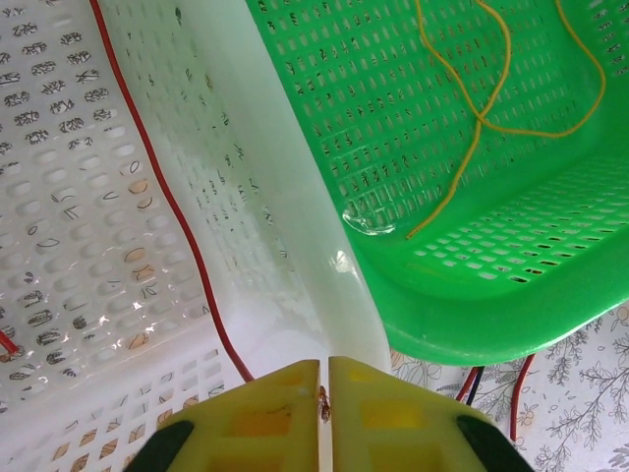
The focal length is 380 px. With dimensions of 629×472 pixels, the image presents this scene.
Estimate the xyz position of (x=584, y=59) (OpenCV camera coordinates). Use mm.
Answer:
(167, -111, 237)

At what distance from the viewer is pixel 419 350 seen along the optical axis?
0.113 metres

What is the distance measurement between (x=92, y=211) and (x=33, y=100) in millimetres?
57

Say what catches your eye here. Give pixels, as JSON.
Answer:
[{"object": "yellow cable", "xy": [479, 120]}, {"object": "red cable", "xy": [169, 197]}]

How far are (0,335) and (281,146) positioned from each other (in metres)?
0.163

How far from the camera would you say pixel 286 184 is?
9.9 cm

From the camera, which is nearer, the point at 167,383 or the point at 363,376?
the point at 363,376

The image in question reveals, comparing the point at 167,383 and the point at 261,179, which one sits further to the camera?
the point at 167,383

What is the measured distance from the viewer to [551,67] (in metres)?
0.237

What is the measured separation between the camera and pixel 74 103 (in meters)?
0.178

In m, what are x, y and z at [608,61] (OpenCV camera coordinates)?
(0.177, -0.106, 0.231)

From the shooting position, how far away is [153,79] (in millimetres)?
153

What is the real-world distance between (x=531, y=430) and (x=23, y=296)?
28.3 centimetres

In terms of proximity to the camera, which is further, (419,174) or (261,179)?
(419,174)

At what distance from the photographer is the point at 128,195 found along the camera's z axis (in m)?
0.181

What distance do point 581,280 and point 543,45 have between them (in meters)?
0.180

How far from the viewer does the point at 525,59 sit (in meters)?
0.233

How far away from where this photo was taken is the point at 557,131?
0.235 metres
